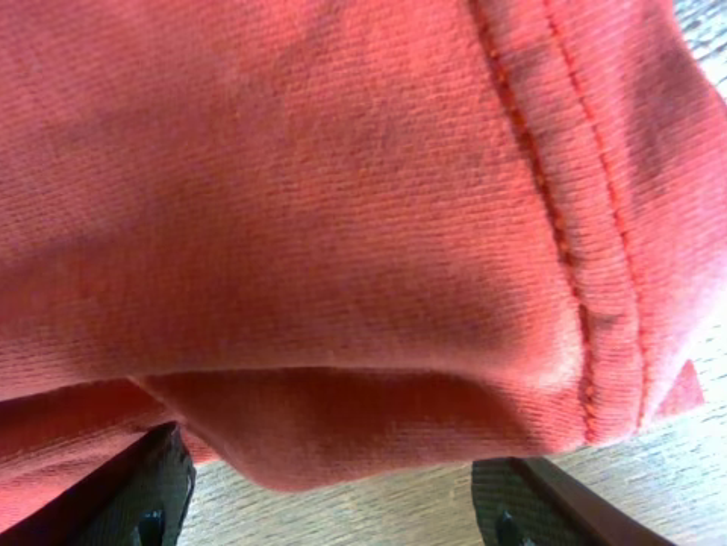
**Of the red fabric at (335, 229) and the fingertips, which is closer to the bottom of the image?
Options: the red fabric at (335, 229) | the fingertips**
the fingertips

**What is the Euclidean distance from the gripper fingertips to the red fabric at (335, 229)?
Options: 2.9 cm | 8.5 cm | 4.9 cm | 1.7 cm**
4.9 cm

